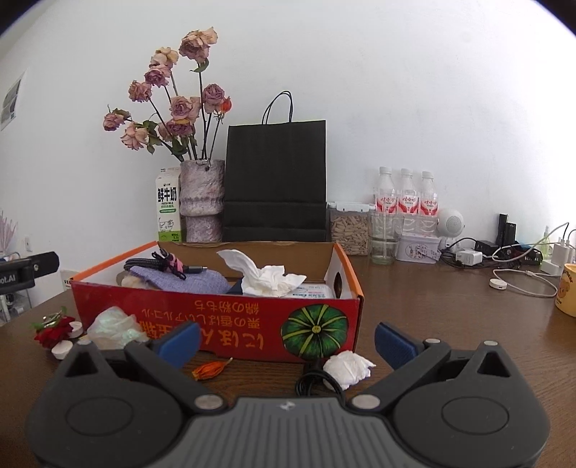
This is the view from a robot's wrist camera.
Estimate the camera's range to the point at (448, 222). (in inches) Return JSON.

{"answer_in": 24.5}

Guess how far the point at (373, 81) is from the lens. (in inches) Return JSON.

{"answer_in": 24.1}

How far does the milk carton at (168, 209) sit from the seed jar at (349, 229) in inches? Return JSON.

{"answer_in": 19.6}

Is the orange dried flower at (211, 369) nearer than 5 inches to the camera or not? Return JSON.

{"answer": false}

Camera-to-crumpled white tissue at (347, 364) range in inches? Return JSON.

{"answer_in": 8.2}

